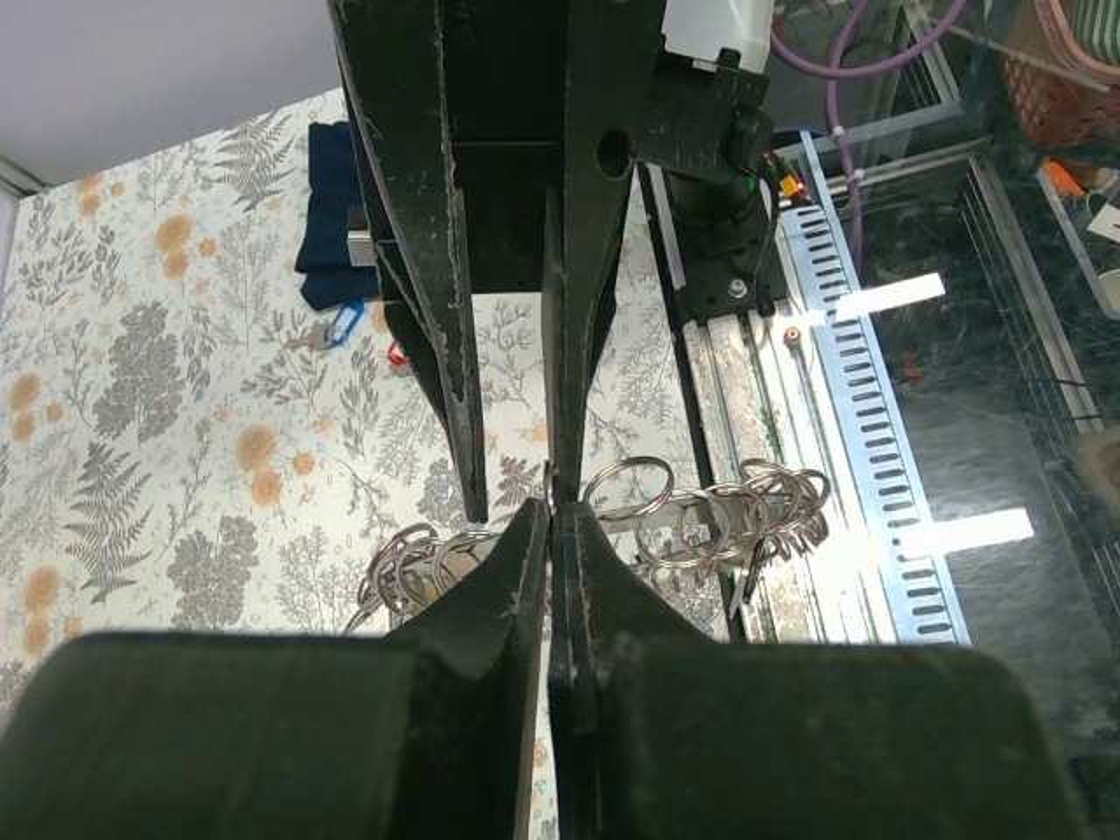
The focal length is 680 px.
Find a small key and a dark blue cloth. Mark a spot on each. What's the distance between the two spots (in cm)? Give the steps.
Small key: pixel (317, 336), depth ≈ 60.4 cm
Dark blue cloth: pixel (333, 284), depth ≈ 60.0 cm
Offset across the image ≈ 4.8 cm
Depth offset = 60.4 - 60.0 = 0.4 cm
Distance = √(offset across the image² + depth offset²) = √(4.8² + 0.4²) = 4.8 cm
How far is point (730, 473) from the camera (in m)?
0.47
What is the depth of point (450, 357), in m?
0.15
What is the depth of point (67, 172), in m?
0.81
